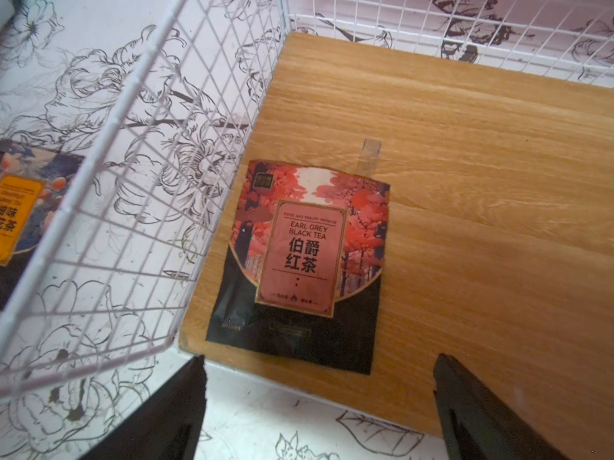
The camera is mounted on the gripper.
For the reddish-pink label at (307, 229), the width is 3.6 centimetres.
